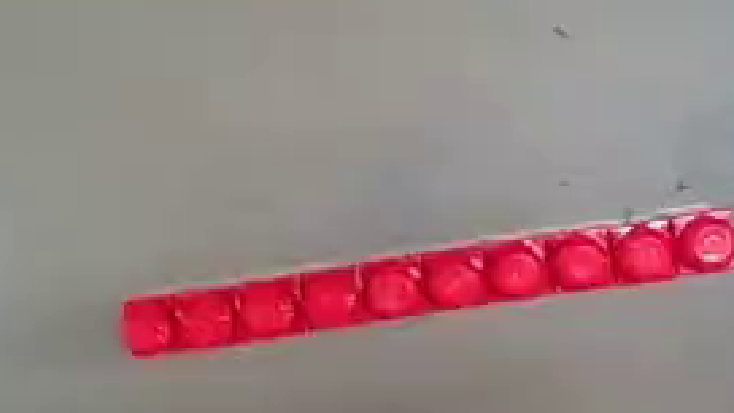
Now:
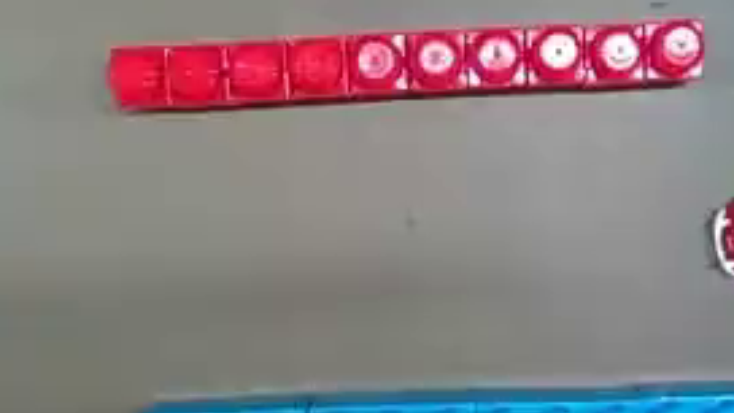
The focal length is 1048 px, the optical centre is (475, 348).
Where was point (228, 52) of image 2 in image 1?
[239, 293]
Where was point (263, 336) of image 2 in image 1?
out of view
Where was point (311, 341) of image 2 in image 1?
out of view
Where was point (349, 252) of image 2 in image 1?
out of view
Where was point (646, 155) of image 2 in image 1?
[687, 343]
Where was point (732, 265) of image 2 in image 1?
out of view
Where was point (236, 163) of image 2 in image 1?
[261, 394]
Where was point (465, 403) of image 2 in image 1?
out of view
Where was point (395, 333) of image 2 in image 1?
out of view
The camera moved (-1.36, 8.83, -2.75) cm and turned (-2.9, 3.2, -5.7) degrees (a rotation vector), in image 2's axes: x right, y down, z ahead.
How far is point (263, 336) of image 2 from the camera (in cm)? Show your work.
Same point in image 1: out of view, so can't triangulate
Depth ≈ 61.1 cm
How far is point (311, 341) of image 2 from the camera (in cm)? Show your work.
Same point in image 1: out of view, so can't triangulate
Depth ≈ 61.2 cm
